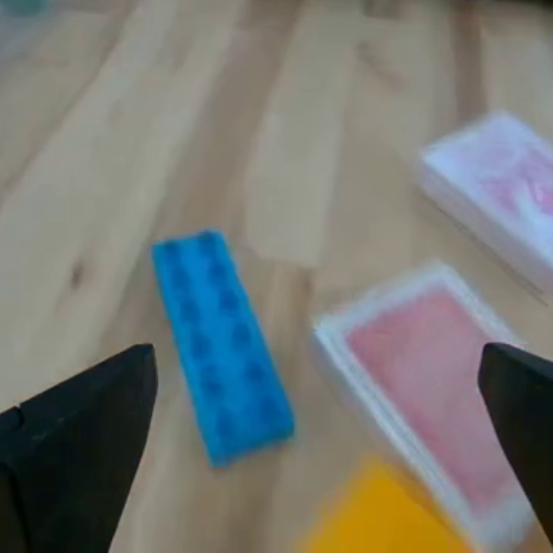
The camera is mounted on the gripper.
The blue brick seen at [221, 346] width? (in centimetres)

Best guess: 3.1 cm.

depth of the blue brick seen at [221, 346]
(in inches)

Depth: 7.5 in.

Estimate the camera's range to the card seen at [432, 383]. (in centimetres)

Estimated at 18.4 cm.

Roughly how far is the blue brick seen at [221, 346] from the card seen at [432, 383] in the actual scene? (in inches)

Approximately 3.1 in.

